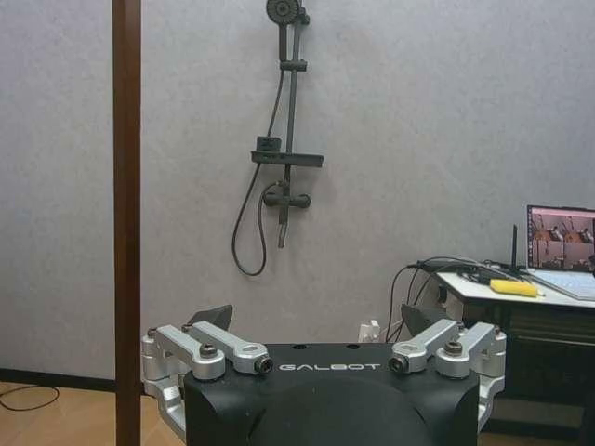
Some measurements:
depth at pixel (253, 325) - 63.5 inches
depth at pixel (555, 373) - 56.9 inches
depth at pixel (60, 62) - 60.5 inches
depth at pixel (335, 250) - 61.1 inches
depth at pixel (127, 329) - 29.7 inches
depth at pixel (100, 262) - 64.2 inches
